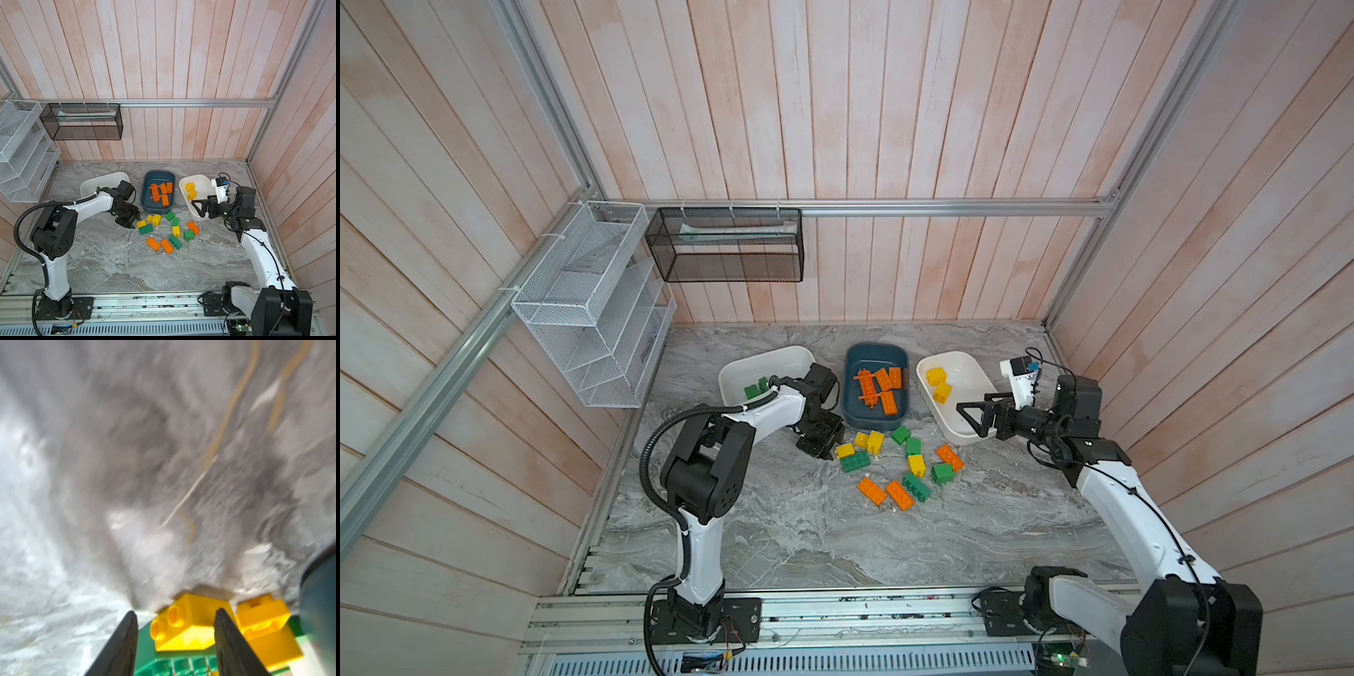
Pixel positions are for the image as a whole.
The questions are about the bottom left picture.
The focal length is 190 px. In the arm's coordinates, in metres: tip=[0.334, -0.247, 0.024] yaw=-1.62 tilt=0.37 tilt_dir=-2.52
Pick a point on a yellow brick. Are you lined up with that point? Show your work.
Yellow brick: at (191, 630)
Going straight down, the gripper lands at: (173, 622)
Offset right in the image ≈ 0.007 m
Offset up in the image ≈ 0.000 m
Image right, in the arm's axes = (cos(yaw), sin(yaw)) = (cos(-1.62), sin(-1.62)) = (-0.049, -0.999)
Image up, in the arm's axes = (-sin(yaw), cos(yaw)) = (0.999, -0.049)
Move = offset right × image right + offset up × image up = 0.007 × (-0.049, -0.999) + 0.000 × (0.999, -0.049) = (0.000, -0.007) m
Target = tip + move = (0.334, -0.247) + (0.000, -0.007) = (0.334, -0.254) m
Length of the move = √(0.000² + (-0.007)²) = 0.007 m
Lined up (within 0.02 m)? 0.007 < 0.02, so yes
